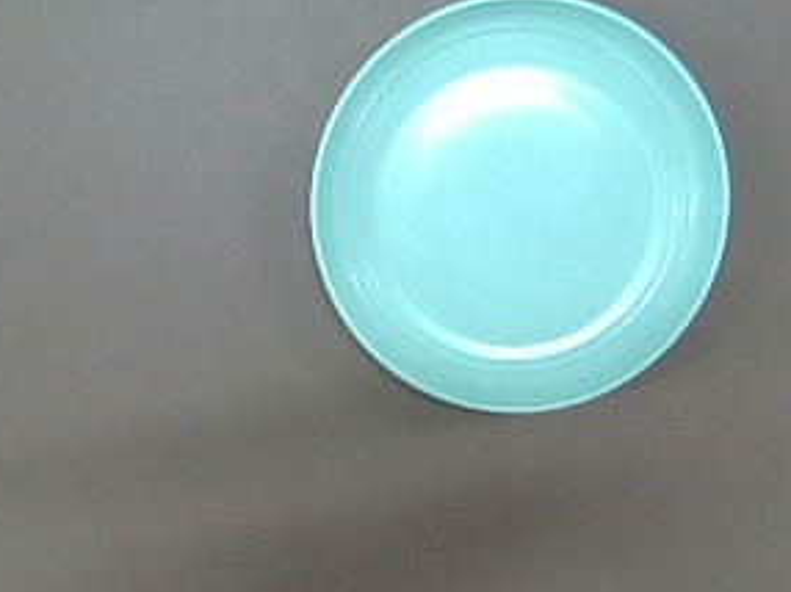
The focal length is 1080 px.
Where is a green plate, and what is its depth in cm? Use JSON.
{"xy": [518, 203], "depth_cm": 52.5}
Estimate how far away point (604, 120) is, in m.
0.52
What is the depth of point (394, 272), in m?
0.53
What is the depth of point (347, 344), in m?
0.54
